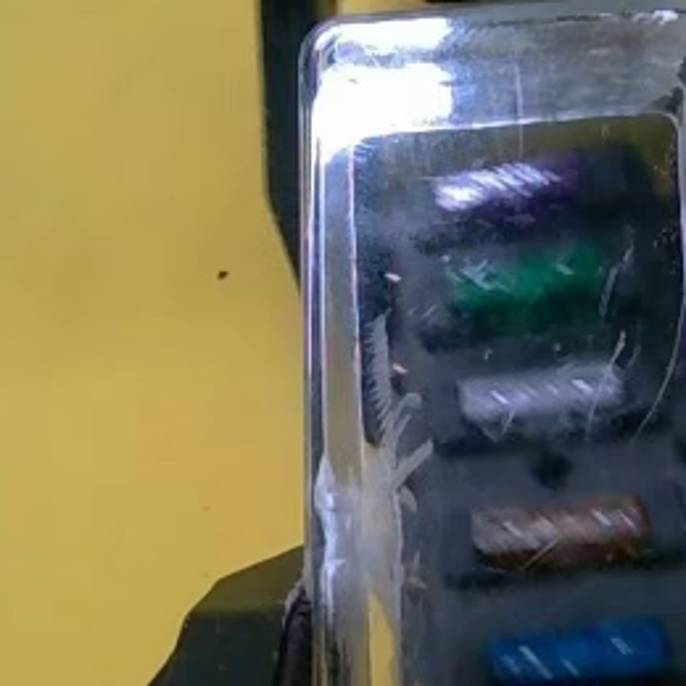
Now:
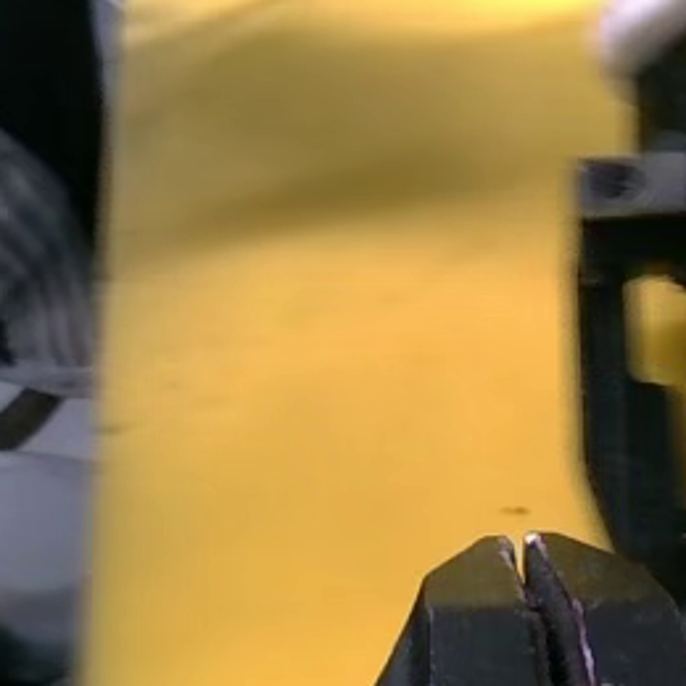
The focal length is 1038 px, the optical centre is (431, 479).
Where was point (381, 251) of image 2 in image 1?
out of view
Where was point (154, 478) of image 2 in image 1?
out of view
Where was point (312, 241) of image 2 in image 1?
out of view
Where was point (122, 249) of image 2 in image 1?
out of view
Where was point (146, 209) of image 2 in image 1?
out of view
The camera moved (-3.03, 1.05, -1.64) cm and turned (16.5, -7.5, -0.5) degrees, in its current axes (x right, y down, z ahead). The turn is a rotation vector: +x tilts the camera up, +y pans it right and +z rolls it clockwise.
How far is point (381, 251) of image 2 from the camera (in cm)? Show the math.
Same point in image 1: out of view, so can't triangulate
Depth: about 25.2 cm
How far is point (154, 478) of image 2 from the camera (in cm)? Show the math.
Same point in image 1: out of view, so can't triangulate
Depth: about 23.0 cm
